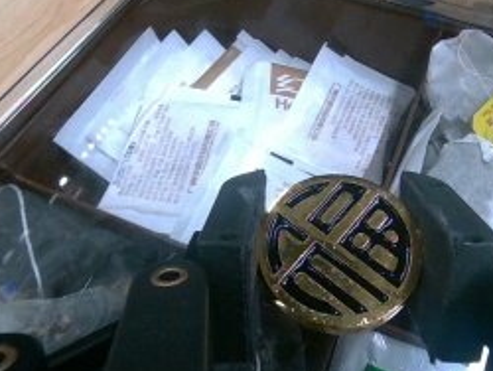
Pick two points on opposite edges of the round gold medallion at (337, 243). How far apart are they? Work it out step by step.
Real size ≈ 3.6 cm
Edges: (324, 176), (354, 329)
Size in pixels = √((354 - 324)² + (329 - 176)²) = 156 px
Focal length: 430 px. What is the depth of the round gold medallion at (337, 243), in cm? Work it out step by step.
Distance from the camera = focal length · real size / size in pixels = 430 · 3.6 / 156 = 9.9 cm
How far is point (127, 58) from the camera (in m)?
0.185
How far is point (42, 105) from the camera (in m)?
0.155
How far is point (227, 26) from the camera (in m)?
0.210
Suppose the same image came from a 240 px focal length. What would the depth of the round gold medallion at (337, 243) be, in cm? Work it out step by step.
Distance from the camera = focal length · real size / size in pixels = 240 · 3.6 / 156 = 5.5 cm
